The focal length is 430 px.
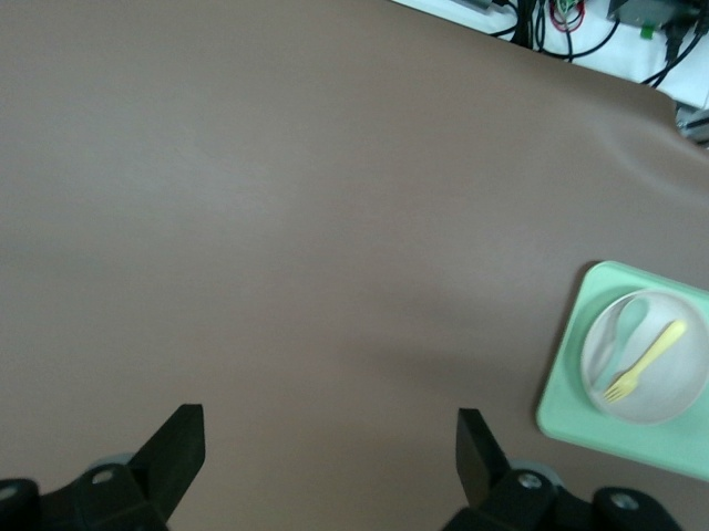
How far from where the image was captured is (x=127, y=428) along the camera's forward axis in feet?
1.884

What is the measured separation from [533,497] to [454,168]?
1.757 feet

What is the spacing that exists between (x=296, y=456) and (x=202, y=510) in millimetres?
150

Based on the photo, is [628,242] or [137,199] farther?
[628,242]

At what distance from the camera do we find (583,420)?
0.630m

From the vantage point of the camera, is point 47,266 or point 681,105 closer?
point 47,266

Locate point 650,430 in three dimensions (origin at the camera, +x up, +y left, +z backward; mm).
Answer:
(-243, -442, -641)

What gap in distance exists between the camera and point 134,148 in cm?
55.0

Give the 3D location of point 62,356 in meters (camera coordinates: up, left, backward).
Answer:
(-0.114, 0.389, -0.560)

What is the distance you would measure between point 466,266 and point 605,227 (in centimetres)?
21.2

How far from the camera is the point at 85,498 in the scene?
96 mm

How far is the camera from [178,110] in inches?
21.71

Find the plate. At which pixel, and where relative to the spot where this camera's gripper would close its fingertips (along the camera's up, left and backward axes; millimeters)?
[666,389], offset (-114, -463, -461)

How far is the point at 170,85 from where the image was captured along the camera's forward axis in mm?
548

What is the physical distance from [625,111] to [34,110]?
0.790 metres

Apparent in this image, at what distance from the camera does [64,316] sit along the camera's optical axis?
0.557 metres

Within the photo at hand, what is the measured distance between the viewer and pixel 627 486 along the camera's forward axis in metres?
0.647
